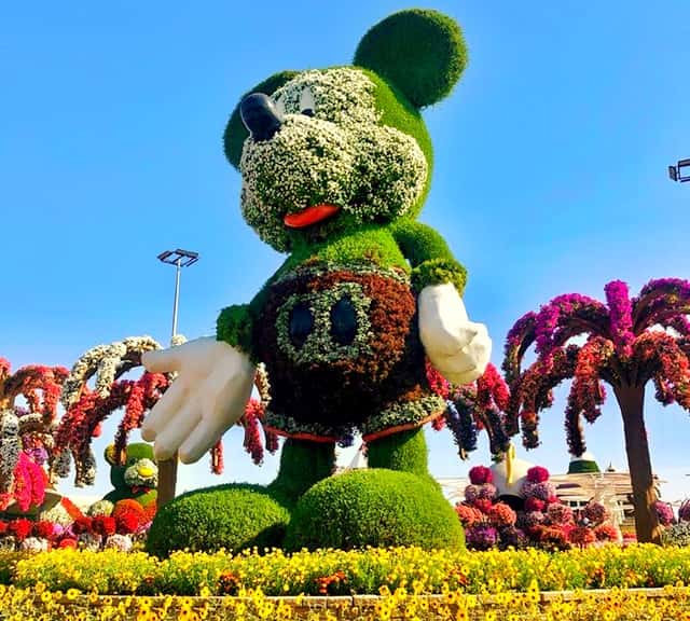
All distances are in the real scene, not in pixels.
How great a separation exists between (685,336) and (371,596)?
7331 millimetres

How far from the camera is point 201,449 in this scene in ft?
21.1

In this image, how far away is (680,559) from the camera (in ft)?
17.8

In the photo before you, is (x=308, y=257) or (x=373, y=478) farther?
(x=308, y=257)

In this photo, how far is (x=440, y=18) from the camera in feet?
24.6

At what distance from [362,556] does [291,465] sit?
69.5 inches

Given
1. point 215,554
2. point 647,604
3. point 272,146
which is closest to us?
point 647,604

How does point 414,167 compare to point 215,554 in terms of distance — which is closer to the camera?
point 215,554

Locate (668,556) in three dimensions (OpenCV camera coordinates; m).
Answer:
(2.37, 1.80, 5.45)

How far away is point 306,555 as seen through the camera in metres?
4.90

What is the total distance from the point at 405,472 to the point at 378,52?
4327mm

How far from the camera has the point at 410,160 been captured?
21.8 feet

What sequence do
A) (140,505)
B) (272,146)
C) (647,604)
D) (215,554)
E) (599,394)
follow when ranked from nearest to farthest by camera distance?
1. (647,604)
2. (215,554)
3. (272,146)
4. (599,394)
5. (140,505)

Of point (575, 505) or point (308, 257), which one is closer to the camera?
point (308, 257)

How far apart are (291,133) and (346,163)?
53 centimetres

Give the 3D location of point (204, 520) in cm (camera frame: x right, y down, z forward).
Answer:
(-105, 156, 556)

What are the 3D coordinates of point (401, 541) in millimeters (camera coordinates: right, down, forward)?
(396, 1617, 5219)

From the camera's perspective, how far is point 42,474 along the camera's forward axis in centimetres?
1641

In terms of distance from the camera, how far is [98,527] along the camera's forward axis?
42.2 feet

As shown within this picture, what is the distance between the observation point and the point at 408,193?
6.74 m

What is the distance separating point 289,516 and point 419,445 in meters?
1.20

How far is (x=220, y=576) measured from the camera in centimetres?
461

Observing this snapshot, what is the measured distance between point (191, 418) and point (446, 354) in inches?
92.5
